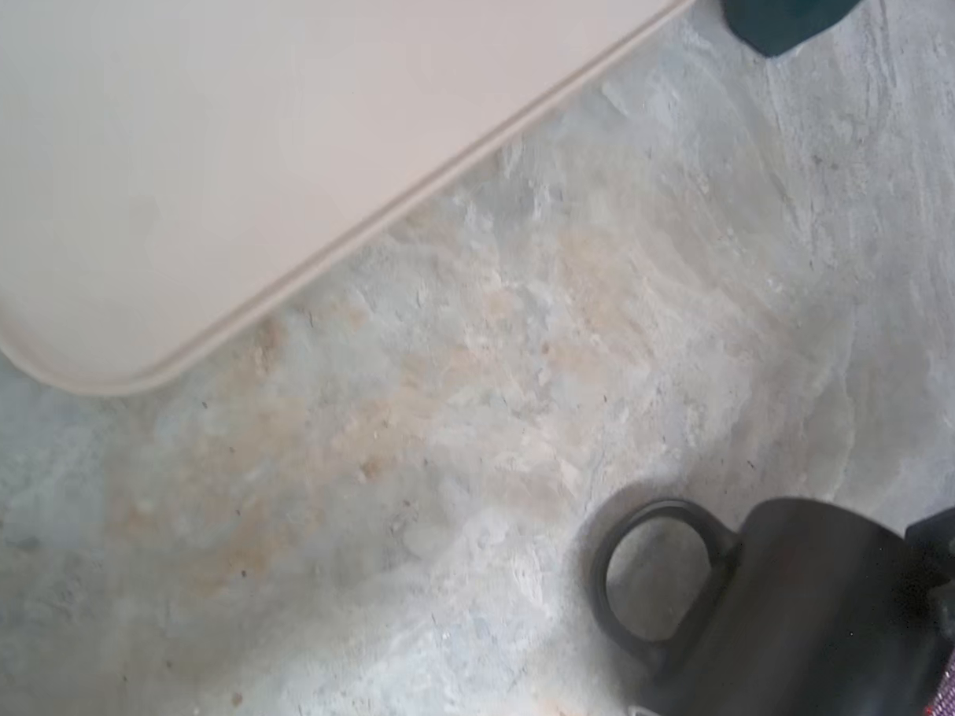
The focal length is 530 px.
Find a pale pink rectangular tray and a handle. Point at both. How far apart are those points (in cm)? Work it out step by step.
Pale pink rectangular tray: at (130, 128), depth ≈ 19.9 cm
Handle: at (686, 511), depth ≈ 23.2 cm
Difference in the image plane ≈ 26.1 cm
Depth difference = 23.2 - 19.9 = 3.3 cm
Distance = √(difference in the image plane² + depth difference²) = √(26.1² + 3.3²) = 26.3 cm
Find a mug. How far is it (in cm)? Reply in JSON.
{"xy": [807, 643], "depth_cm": 17.5}
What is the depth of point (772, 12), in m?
0.292
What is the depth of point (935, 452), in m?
0.299
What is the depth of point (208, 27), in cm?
21.4
